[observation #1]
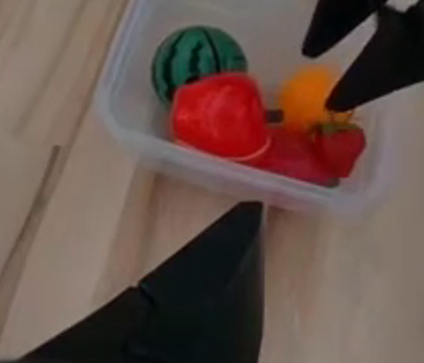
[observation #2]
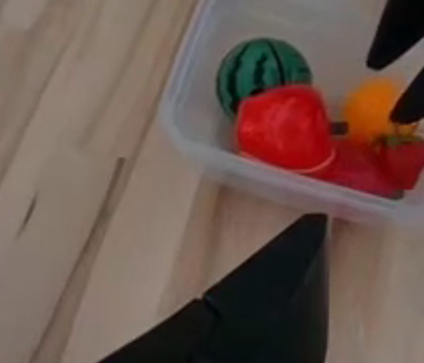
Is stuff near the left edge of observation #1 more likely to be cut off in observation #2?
no
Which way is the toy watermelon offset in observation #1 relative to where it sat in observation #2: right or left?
left
